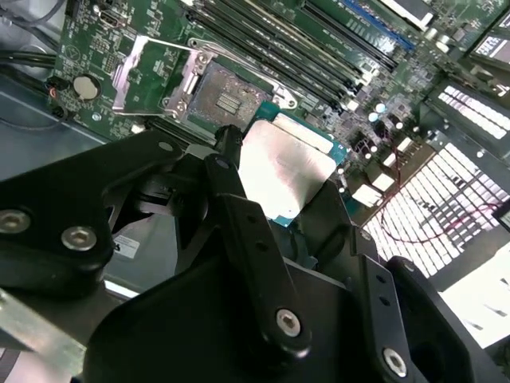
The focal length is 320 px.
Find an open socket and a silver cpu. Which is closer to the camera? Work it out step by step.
Open socket: pixel (227, 100), depth ≈ 27.5 cm
Silver cpu: pixel (286, 171), depth ≈ 15.0 cm
Depths: 15.0 < 27.5
Answer: silver cpu
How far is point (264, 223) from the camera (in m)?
0.090
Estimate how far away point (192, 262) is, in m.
0.098
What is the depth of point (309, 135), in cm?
14.4
